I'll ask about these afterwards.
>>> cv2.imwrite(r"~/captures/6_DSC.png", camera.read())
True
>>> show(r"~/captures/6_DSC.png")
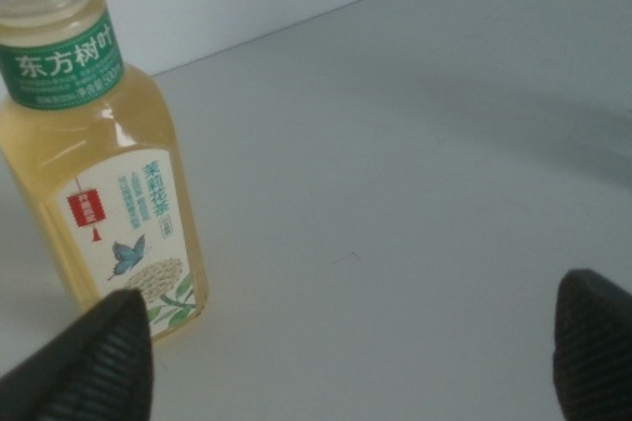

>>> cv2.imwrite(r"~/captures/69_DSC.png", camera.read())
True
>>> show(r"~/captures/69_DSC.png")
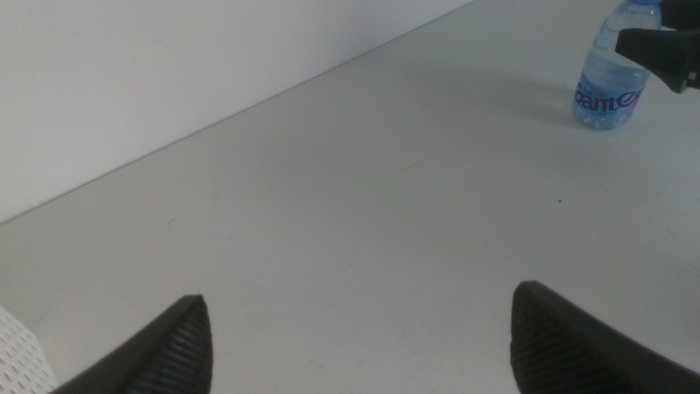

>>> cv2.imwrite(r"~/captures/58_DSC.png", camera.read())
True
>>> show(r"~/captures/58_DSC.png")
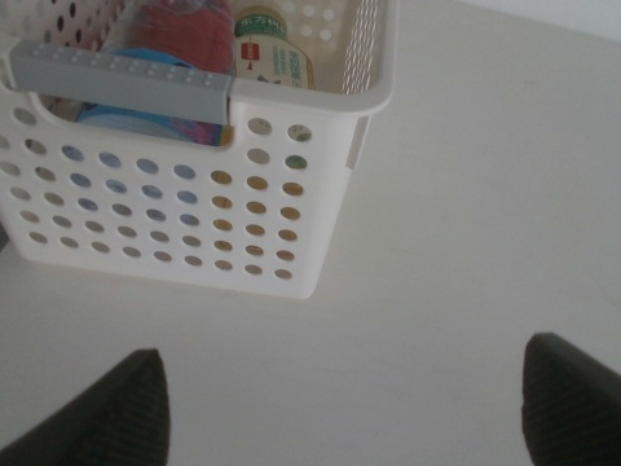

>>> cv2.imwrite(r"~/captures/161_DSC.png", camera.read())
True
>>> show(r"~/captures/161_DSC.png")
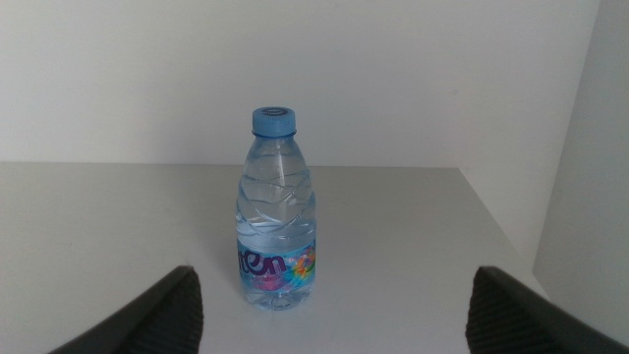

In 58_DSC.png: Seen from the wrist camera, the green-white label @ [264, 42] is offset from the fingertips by 4.5 centimetres left.
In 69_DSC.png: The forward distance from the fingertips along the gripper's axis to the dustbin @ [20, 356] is 23.2 centimetres.
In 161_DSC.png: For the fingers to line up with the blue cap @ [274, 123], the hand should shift 3.6 centimetres left.
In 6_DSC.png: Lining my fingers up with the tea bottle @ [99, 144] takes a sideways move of 9.1 centimetres left.
